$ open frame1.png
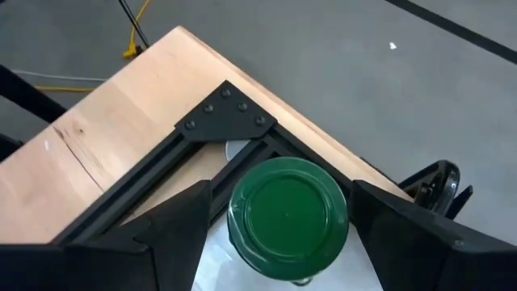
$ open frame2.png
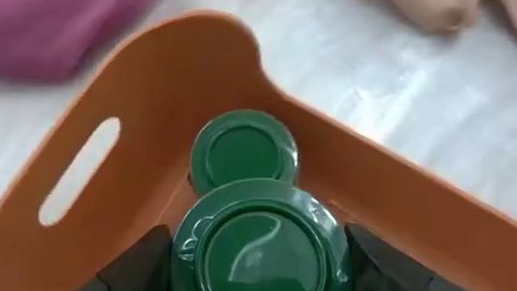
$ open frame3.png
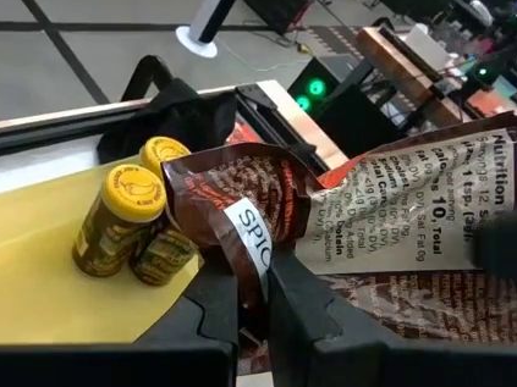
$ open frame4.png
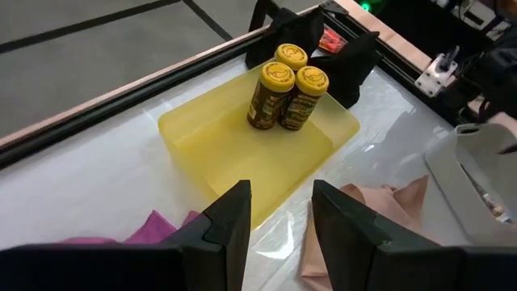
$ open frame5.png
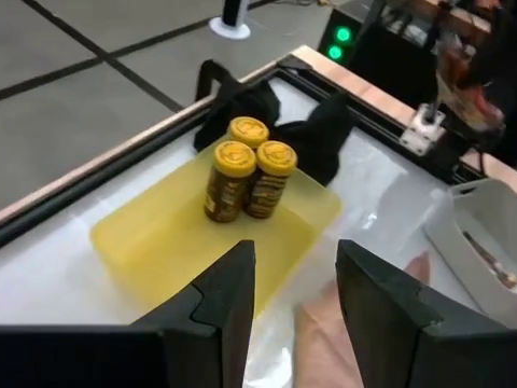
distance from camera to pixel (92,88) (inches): 72.8
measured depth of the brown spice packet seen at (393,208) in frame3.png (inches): 4.5
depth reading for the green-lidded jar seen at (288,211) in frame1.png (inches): 3.8
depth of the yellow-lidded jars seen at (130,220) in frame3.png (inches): 11.2
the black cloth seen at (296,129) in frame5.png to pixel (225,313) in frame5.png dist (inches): 19.9
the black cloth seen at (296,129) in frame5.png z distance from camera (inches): 21.6
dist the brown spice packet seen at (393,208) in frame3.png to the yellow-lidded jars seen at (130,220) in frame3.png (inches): 8.4
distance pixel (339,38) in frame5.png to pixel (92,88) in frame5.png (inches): 56.9
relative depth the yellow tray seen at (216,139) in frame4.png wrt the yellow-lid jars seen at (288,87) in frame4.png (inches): 2.2
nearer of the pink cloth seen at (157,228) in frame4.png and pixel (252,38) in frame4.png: pink cloth seen at (157,228) in frame4.png
